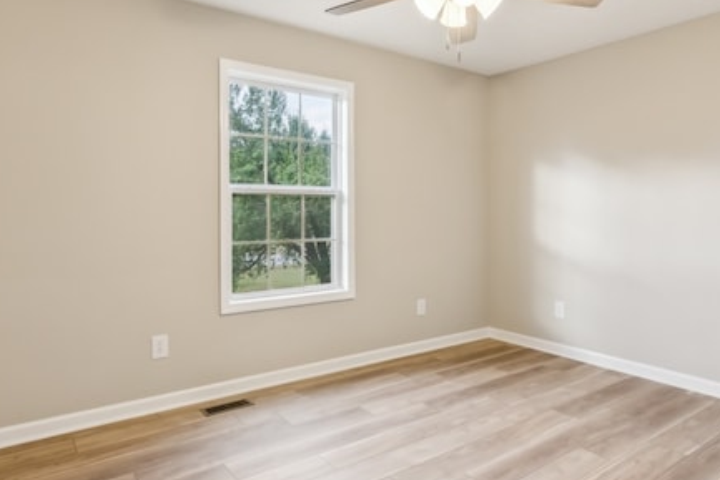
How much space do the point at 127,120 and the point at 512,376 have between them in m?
2.92

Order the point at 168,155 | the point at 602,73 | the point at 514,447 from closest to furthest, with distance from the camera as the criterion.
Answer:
1. the point at 514,447
2. the point at 168,155
3. the point at 602,73

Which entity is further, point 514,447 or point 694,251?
point 694,251

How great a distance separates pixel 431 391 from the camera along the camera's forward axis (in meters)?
3.24

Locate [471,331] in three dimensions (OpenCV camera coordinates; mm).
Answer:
(992, 805, 4466)

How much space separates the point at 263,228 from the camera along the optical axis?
343cm

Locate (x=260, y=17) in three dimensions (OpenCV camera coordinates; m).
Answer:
(-0.63, -1.43, 3.22)

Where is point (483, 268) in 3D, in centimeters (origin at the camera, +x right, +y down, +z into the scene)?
(112, 25, 453)

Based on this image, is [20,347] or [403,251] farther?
[403,251]

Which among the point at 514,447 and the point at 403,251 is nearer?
the point at 514,447

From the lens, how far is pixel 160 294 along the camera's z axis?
2.98 metres

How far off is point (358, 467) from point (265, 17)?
268cm

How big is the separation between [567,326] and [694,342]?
0.91m

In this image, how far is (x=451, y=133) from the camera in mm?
4256

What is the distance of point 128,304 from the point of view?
289 cm

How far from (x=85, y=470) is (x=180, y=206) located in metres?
1.41

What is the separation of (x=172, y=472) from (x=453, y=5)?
234cm

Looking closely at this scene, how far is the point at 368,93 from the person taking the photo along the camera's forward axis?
3.76 m

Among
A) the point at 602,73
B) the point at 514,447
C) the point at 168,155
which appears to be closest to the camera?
the point at 514,447

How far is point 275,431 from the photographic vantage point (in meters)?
2.70

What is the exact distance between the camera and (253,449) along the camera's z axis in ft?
8.22

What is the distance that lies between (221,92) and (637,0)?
253cm

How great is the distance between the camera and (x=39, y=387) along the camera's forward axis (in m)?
2.66
